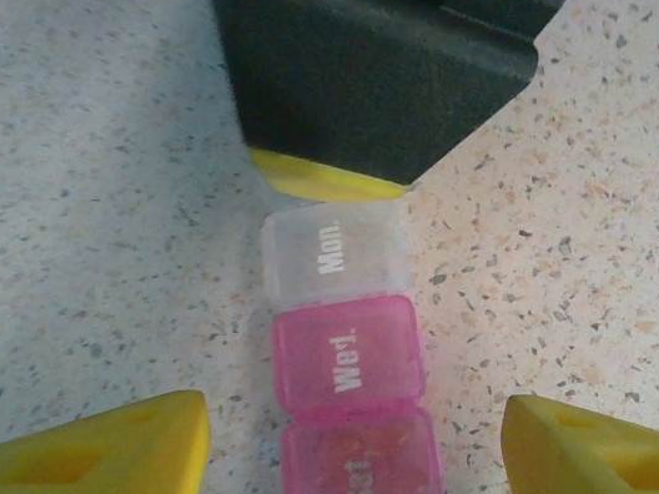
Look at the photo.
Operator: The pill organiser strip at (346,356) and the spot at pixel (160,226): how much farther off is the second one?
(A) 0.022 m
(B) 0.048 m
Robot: B
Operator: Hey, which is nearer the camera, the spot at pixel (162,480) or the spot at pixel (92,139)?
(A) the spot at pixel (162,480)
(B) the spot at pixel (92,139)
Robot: A
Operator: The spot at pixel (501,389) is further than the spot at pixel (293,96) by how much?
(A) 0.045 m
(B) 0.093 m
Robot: A
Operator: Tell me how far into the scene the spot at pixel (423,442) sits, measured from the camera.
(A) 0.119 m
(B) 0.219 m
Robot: A
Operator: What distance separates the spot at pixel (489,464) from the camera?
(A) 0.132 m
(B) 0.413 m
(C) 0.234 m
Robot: A
